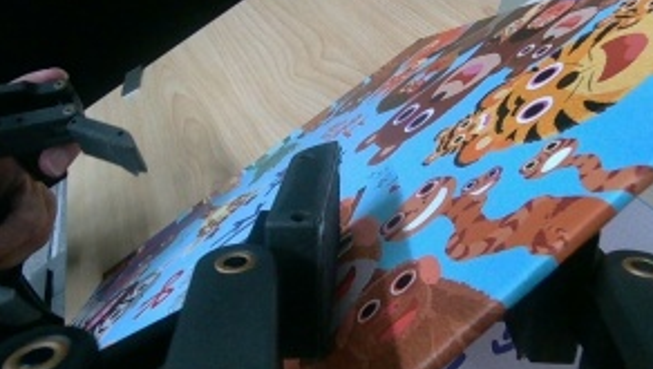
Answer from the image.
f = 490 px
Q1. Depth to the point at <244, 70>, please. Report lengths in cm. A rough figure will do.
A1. 43 cm.

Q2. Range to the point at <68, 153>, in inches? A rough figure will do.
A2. 11 in.

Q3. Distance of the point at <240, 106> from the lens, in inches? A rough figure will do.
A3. 15 in.

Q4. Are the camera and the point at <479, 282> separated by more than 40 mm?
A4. Yes.

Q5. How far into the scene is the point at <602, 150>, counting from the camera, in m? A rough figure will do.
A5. 0.07 m.

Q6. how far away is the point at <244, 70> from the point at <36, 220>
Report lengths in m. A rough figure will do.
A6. 0.20 m.

